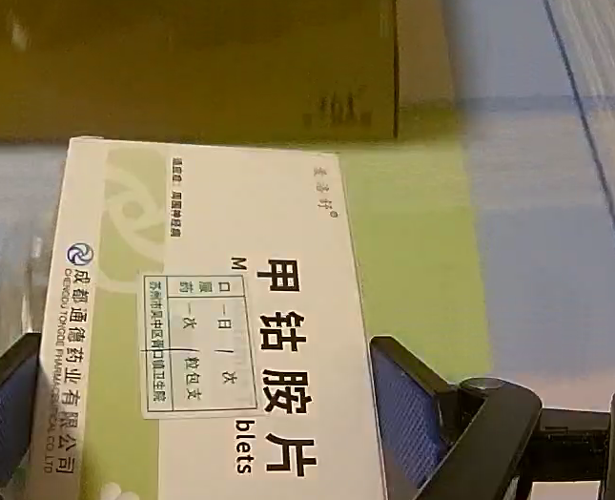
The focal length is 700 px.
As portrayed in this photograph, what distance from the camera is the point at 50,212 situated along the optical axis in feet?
1.223

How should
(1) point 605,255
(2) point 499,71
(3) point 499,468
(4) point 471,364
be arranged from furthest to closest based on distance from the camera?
(2) point 499,71
(1) point 605,255
(4) point 471,364
(3) point 499,468

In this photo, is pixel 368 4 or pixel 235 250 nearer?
pixel 235 250

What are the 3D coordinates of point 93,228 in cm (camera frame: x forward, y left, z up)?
(13.5, 4.1, 0.4)

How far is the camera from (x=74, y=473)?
11.2cm

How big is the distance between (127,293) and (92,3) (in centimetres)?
23.3

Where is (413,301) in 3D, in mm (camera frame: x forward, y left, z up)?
(322, -48, -23)

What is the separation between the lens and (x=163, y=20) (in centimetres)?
32.0

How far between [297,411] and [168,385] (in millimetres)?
23

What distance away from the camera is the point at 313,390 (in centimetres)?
12.8

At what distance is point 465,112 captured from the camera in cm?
39.2

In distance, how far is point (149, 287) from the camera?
13.1cm

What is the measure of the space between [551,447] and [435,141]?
305 millimetres

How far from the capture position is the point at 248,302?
0.134 metres

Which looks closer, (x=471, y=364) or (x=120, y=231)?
(x=120, y=231)

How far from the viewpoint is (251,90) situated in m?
0.355

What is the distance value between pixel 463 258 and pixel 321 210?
201 millimetres

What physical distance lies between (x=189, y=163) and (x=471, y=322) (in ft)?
0.656

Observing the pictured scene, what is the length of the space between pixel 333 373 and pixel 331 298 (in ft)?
0.050

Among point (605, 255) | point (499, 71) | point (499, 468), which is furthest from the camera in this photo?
point (499, 71)

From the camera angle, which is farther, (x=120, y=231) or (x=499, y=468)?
(x=120, y=231)

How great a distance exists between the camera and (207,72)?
1.137 ft

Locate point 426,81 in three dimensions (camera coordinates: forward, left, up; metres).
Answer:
(0.408, -0.072, 0.097)
